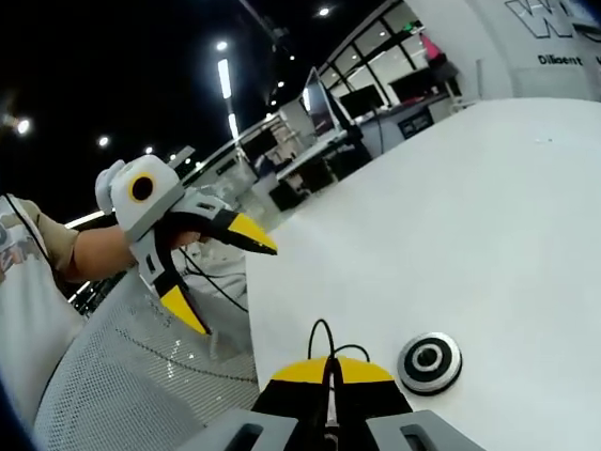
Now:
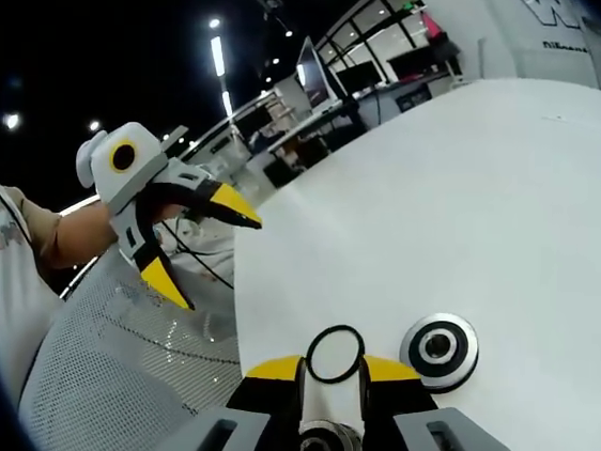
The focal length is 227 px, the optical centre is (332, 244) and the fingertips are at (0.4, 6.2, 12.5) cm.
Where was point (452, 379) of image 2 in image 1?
[438, 384]
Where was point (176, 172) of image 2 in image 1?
[194, 202]
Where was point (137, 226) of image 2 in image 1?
[156, 252]
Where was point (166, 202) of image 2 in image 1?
[183, 230]
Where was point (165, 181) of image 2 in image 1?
[182, 210]
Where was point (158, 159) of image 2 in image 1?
[176, 190]
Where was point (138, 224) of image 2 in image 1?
[157, 251]
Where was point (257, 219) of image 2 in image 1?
[272, 246]
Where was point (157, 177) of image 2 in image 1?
[175, 207]
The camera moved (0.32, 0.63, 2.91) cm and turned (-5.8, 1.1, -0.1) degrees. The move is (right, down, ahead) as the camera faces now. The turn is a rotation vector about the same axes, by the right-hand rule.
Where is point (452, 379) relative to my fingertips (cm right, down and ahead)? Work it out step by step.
In image 1: (438, 384)
Lens distortion: too large to triangulate
Depth by eye ≈ 8.1 cm
Right of the camera ≈ 5.6 cm
Down from the camera ≈ 6.3 cm
From the fingertips = (right, down, depth) − fingertips = (5.6, 6.3, 8.1) − (0.4, 6.2, 12.5) = (5.2, 0.1, -4.4) cm
Between the fingers? no
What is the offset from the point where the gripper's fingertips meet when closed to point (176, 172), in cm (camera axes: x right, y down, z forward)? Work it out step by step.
In image 1: (194, 202)
Lens distortion: too large to triangulate
Depth by eye ≈ 16.8 cm
Right of the camera ≈ -14.5 cm
Down from the camera ≈ -6.8 cm
From the fingertips = (right, down, depth) − fingertips = (-14.5, -6.8, 16.8) − (0.4, 6.2, 12.5) = (-14.9, -13.0, 4.3) cm
Between the fingers? no
